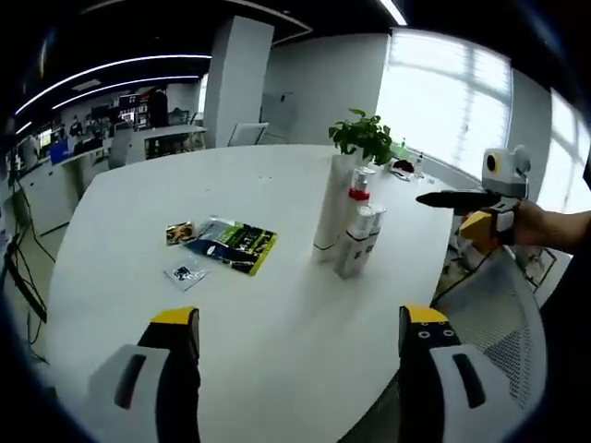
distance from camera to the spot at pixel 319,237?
It's about 31.8 centimeters away.

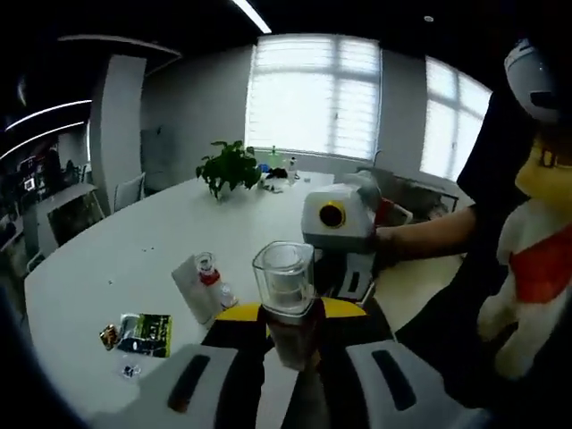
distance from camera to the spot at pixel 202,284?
It's about 31.7 centimeters away.

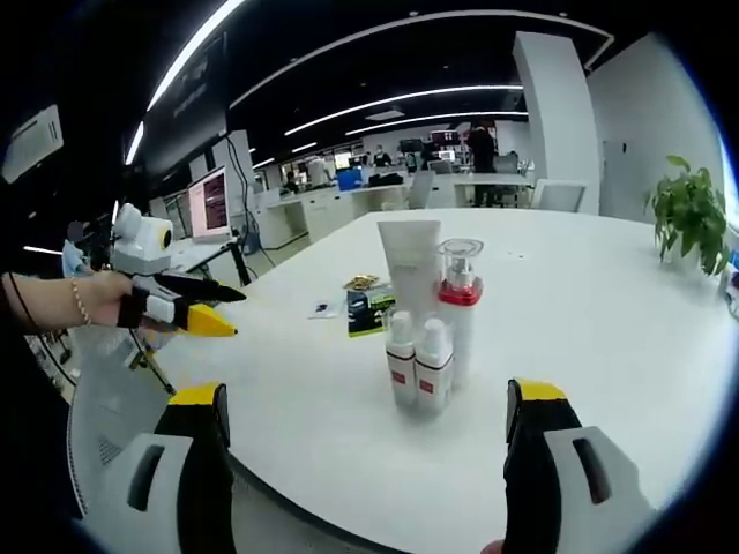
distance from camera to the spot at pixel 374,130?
It's about 525.1 centimeters away.

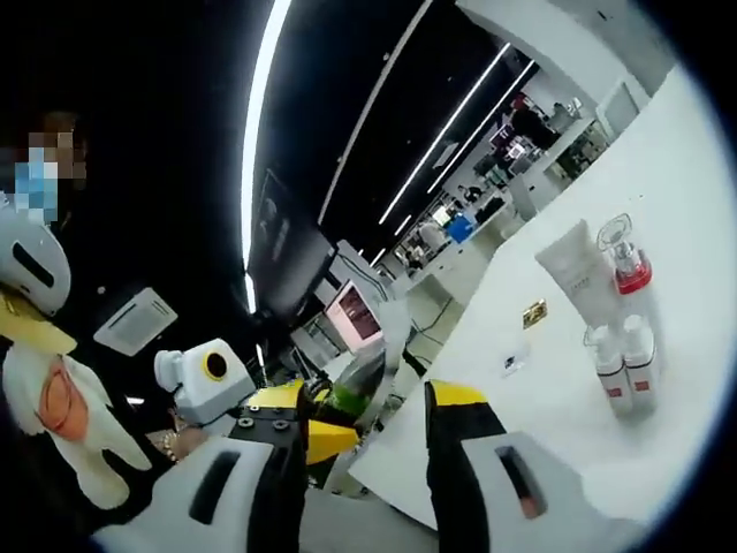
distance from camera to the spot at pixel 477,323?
It's about 66.2 centimeters away.

